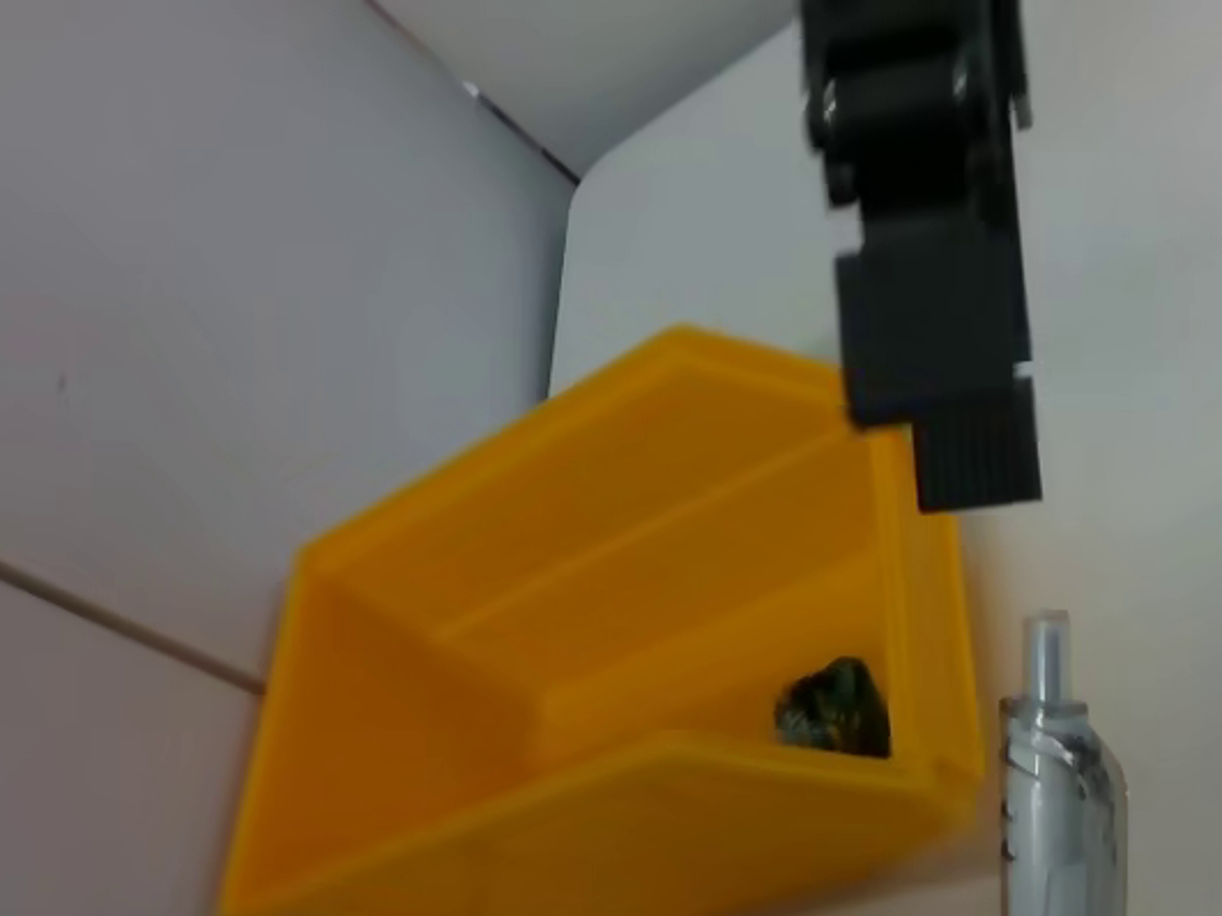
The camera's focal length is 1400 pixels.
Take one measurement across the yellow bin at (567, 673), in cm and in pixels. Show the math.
Real span ≈ 23.3 cm
Edges: (256, 747), (958, 550)
Apparent span = √((958 - 256)² + (747 - 550)²) = 729 px
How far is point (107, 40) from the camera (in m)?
0.557
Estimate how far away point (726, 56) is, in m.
0.723
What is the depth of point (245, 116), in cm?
60.5
